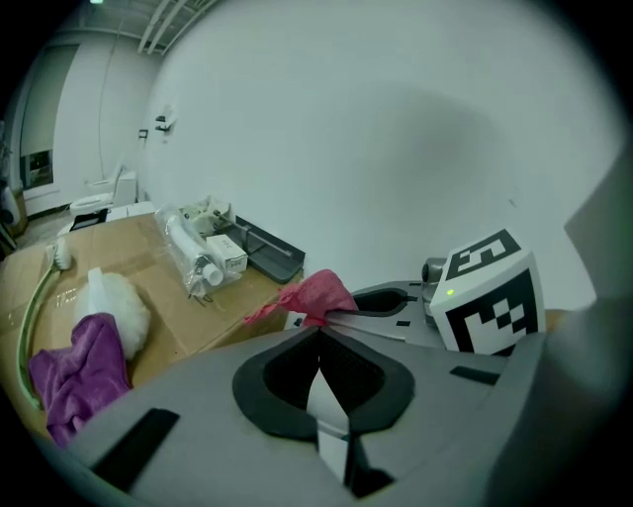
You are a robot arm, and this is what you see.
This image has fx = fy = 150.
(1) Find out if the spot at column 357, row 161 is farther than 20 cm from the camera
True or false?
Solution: true
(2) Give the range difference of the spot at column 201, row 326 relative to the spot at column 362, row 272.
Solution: approximately -16.4 cm
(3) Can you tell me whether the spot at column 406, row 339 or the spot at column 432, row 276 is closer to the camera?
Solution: the spot at column 406, row 339
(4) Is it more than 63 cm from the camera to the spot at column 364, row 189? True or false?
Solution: false
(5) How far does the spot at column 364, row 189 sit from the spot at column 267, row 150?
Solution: approximately 29.7 cm
